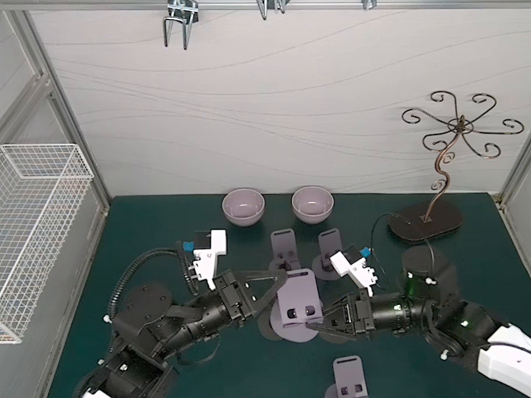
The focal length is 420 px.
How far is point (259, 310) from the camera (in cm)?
58.1
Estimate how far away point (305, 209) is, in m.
1.18
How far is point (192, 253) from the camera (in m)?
0.60
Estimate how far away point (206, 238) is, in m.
0.60
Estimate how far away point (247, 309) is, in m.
0.57
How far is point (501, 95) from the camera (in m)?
0.99
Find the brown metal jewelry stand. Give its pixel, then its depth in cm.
(417, 222), 116.5 cm
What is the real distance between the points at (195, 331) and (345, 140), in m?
0.75
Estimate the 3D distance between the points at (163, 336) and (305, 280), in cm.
21.4
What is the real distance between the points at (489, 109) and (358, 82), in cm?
30.5
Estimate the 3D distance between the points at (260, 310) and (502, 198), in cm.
98.3
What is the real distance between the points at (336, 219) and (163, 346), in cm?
73.6
